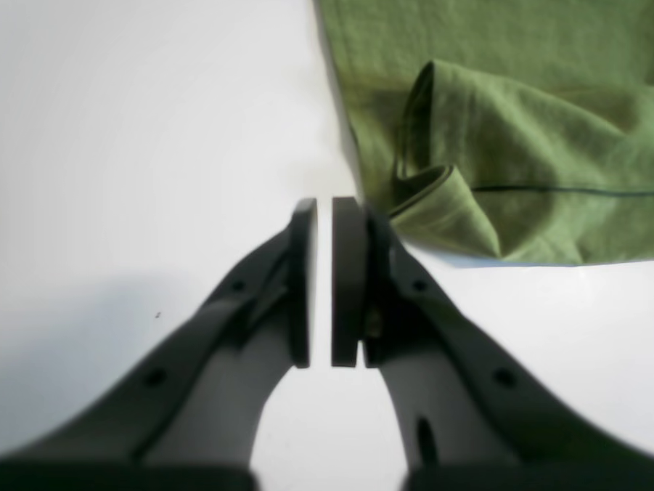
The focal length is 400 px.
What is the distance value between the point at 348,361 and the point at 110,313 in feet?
0.552

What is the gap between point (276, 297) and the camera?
8.2cm

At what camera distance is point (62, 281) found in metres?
0.211

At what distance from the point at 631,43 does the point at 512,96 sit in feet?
0.358

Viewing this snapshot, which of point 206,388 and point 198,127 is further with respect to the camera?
point 198,127

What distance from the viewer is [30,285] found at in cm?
21.0

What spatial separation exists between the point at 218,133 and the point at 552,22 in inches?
8.23

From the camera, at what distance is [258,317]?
78 millimetres

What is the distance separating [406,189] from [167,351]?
0.168 metres

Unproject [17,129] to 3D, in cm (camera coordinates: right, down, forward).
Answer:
(-17.2, -6.4, 22.1)

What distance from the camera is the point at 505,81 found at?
0.196 m

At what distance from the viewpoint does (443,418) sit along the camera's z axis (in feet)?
0.222

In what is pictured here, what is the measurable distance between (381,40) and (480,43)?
58 millimetres

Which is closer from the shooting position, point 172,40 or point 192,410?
point 192,410

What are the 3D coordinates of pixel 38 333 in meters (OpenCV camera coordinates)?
(-0.150, 0.046, 0.207)

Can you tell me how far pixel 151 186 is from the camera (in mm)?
222

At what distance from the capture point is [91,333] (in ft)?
0.687

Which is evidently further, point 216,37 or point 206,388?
point 216,37

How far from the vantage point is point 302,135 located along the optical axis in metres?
0.222

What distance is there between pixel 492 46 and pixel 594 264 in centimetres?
13.7

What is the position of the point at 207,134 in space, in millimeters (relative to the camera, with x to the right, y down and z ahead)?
(-68, -63, 226)
